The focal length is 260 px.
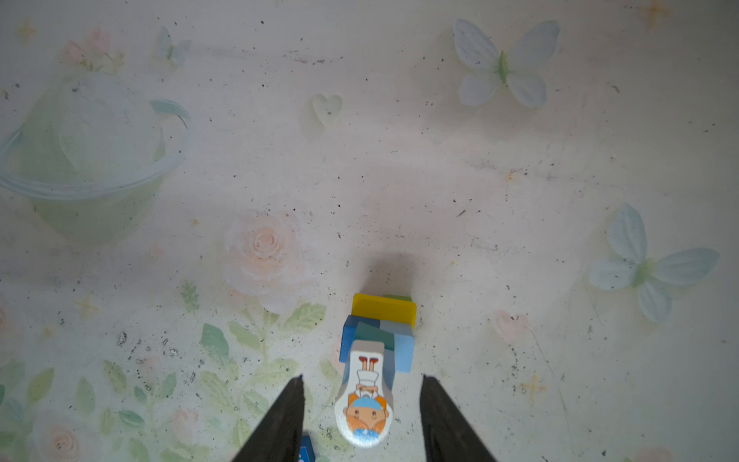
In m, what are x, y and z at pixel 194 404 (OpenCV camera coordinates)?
(-0.205, 0.181, 0.314)

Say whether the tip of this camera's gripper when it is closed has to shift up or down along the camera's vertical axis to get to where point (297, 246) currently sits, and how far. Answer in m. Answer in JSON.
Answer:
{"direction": "up", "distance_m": 0.048}

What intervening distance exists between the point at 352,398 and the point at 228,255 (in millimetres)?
231

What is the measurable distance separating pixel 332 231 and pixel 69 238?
0.333 meters

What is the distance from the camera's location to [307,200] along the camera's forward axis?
0.291 meters

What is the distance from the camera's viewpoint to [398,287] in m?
0.285

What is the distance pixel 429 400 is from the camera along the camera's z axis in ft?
0.268

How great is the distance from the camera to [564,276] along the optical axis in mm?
269

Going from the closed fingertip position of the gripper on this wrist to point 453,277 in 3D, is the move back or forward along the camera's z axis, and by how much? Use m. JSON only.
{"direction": "forward", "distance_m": 0.185}

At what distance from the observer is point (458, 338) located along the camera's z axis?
281mm

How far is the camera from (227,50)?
29.4 centimetres

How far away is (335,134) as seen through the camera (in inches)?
11.24

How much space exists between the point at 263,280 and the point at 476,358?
0.823 ft

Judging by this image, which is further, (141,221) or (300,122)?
(141,221)

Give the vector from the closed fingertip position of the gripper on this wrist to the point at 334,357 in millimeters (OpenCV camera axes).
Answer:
(-31, 70, 201)

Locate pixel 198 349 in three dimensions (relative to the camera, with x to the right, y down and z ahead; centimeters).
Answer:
(-19.8, 11.8, 31.1)

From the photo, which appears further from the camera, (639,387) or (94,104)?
(94,104)

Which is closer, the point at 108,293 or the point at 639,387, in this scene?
the point at 639,387

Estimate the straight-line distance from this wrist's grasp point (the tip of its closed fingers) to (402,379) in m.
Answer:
0.219

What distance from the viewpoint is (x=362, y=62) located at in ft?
0.918

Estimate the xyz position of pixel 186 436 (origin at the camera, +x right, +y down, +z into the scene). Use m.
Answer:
(-0.217, 0.221, 0.317)

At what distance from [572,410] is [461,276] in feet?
0.578

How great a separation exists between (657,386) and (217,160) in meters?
0.523

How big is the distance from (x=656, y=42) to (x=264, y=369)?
0.516m

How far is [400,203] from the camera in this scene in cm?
28.2
